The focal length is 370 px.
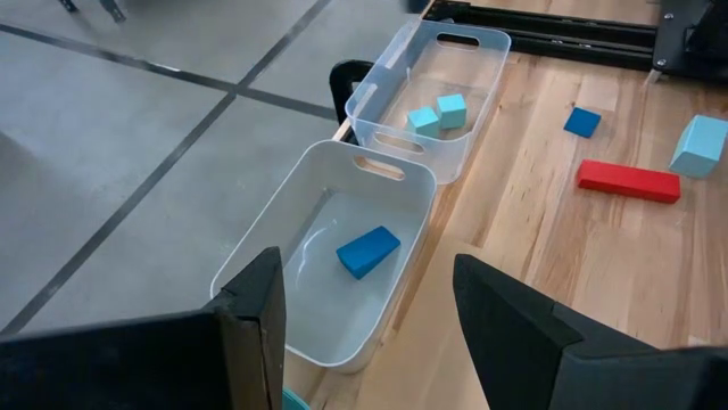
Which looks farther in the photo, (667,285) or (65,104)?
(65,104)

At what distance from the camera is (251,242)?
33.4cm

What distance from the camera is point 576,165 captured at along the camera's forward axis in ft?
1.353

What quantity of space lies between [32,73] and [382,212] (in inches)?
120.76

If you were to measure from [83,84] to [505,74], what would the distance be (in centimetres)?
264.7

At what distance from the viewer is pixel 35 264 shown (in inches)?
59.52

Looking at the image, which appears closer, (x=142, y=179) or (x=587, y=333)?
(x=587, y=333)

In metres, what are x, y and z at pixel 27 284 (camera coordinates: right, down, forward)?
(-1.361, 0.305, 1.466)

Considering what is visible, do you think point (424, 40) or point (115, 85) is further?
point (115, 85)

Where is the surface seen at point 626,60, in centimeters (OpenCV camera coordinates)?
(34.2, -19.4, 48.0)

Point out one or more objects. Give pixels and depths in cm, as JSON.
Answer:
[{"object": "grey bin", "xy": [298, 205], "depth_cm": 38.6}]

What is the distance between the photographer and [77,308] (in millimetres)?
1370

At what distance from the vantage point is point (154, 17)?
2.602 metres

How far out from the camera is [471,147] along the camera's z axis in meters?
0.418

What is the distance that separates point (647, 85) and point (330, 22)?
6.969ft

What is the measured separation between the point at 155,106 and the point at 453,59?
1.995 metres

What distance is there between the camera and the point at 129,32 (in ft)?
8.304

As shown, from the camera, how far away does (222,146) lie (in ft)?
5.775
